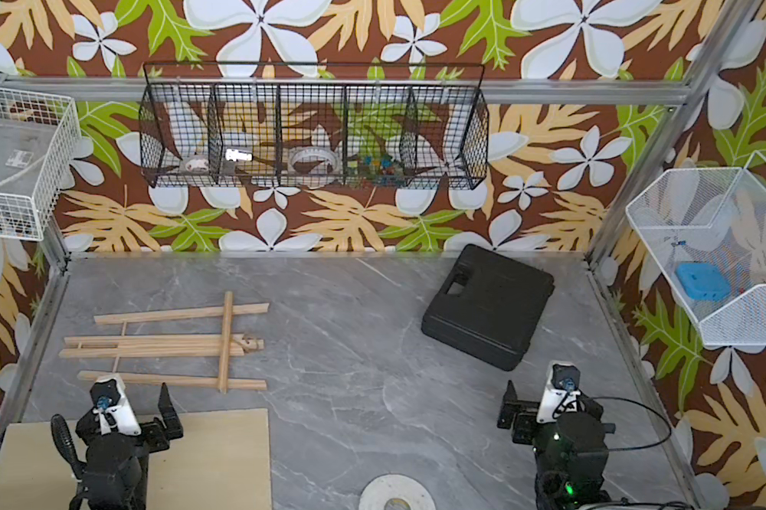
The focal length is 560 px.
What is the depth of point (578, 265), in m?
1.239
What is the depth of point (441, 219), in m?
1.204
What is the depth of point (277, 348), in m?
1.081
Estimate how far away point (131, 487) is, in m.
0.702
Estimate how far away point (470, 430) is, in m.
0.978
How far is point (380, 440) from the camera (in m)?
0.958
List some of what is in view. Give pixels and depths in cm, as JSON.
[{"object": "black plastic case", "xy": [487, 295], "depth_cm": 109.6}]
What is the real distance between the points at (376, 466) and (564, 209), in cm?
68.3
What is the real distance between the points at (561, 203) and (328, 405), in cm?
64.7
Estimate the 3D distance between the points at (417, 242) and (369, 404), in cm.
42.7
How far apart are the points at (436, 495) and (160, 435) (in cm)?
44.6
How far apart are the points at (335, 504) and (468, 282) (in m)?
0.509
